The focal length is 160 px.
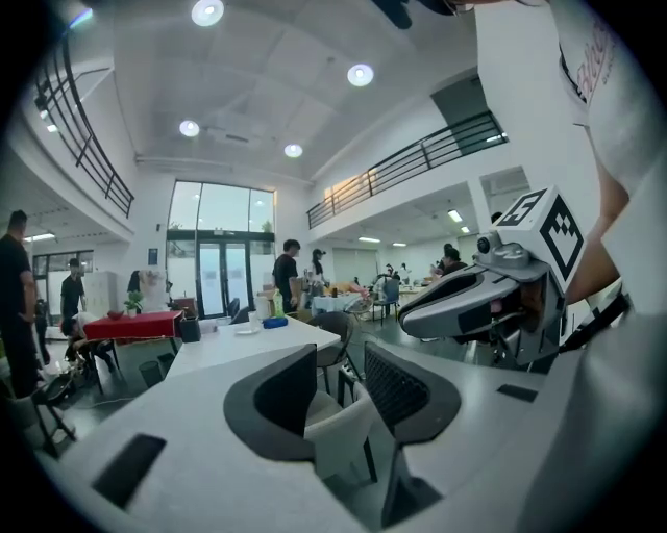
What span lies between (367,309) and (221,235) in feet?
16.173

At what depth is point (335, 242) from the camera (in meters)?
6.168

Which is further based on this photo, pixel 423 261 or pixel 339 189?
pixel 423 261

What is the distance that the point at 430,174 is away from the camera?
258.5cm

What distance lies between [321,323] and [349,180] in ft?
13.838

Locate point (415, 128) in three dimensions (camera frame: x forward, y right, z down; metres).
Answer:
(2.799, 1.794, -3.240)

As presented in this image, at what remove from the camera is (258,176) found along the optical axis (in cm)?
474.6

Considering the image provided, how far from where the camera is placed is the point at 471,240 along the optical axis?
530.1 centimetres

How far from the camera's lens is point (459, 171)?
85.84 inches

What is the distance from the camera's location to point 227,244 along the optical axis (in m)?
4.516

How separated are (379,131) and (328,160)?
1.988 metres

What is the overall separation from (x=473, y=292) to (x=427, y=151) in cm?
399.5

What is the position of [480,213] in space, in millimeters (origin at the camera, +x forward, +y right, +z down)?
(2013, 2336, -857)

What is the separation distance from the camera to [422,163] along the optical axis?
274.8 centimetres

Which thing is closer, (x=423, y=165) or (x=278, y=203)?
(x=423, y=165)

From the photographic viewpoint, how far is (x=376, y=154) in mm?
3622

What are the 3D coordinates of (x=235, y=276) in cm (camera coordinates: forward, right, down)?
(461.9, -339.6, 34.8)

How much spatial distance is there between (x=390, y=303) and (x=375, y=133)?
4504mm

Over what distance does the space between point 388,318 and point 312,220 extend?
4286mm

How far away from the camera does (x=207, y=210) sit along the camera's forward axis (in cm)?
405.3

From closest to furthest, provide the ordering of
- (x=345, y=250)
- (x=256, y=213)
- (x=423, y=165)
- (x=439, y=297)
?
1. (x=439, y=297)
2. (x=423, y=165)
3. (x=256, y=213)
4. (x=345, y=250)

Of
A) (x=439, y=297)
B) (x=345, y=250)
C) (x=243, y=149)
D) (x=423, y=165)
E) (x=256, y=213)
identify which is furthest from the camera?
(x=345, y=250)

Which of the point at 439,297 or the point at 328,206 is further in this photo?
the point at 328,206
